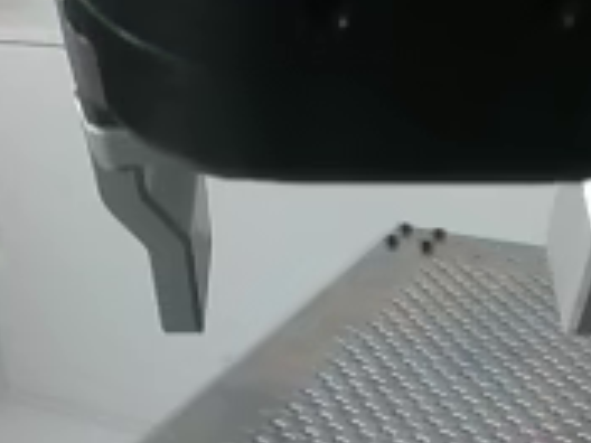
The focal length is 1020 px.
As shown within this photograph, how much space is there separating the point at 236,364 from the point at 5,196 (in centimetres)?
118.9

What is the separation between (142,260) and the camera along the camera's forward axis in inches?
64.48

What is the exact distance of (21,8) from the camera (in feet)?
6.173

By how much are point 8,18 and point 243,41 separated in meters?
1.759

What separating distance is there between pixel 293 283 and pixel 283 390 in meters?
0.891

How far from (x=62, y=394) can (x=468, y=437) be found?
4.560 feet

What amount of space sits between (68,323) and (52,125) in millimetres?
355

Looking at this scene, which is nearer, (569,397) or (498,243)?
(569,397)

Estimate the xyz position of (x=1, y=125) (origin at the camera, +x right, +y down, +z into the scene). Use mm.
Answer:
(-481, -156, 1690)

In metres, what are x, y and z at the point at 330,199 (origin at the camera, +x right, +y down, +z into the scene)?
(0.050, -0.031, 1.432)

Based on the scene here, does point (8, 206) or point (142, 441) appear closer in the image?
point (142, 441)

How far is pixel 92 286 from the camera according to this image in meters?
1.711

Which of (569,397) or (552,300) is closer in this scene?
(569,397)

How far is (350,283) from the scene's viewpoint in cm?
76.3

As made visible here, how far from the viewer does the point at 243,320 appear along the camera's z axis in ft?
5.188

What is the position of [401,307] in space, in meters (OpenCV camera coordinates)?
(0.075, 0.061, 0.724)

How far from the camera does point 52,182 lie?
1.678 metres

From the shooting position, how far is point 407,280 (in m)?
0.769

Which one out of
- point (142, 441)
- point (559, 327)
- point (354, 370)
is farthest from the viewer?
point (559, 327)

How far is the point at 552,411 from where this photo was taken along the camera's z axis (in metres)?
0.589

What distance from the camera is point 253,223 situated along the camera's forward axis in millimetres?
1508

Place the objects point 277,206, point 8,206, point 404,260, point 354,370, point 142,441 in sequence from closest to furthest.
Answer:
point 142,441 → point 354,370 → point 404,260 → point 277,206 → point 8,206

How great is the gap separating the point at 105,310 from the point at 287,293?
362mm
